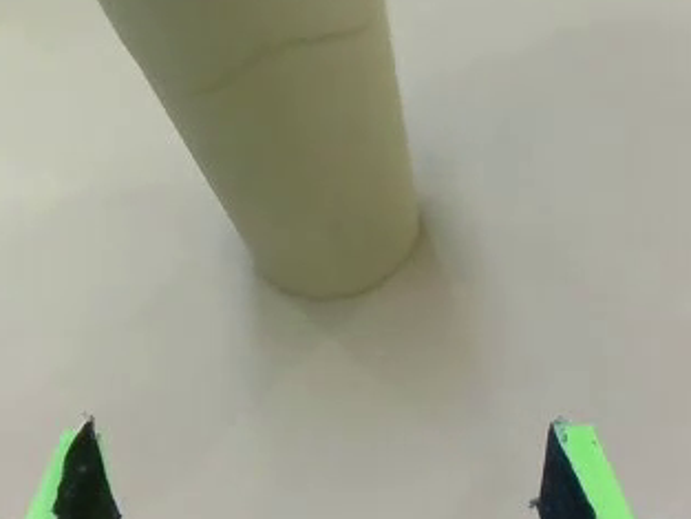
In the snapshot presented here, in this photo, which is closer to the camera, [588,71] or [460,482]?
[460,482]

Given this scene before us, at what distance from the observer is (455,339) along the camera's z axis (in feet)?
0.882

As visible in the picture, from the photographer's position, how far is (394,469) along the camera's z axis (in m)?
0.244

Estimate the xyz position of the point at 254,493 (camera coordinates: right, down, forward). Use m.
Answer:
(-0.029, 0.075, 0.249)

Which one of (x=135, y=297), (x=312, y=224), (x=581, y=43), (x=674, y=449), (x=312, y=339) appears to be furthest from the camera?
(x=581, y=43)

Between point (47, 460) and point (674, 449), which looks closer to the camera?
point (674, 449)

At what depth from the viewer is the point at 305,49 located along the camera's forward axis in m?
0.203

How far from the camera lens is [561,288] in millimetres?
272

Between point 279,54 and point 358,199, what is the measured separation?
67mm

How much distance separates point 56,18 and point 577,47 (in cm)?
33.1

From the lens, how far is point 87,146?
1.266ft

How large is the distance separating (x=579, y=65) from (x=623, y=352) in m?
0.149

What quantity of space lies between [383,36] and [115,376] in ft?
0.525

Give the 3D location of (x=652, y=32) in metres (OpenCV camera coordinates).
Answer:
(0.144, -0.105, 0.344)

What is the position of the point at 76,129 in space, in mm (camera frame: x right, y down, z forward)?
(-140, -67, 397)

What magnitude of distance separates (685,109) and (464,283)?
0.125 metres

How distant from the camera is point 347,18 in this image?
204 millimetres

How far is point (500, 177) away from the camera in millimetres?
310

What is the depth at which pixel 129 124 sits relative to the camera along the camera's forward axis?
0.388 meters

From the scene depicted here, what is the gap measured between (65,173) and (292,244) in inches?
6.58

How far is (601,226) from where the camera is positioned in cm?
28.4

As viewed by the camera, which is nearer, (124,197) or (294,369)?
(294,369)

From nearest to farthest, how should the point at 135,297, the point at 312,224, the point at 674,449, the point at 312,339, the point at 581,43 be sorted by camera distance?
the point at 674,449 → the point at 312,224 → the point at 312,339 → the point at 135,297 → the point at 581,43
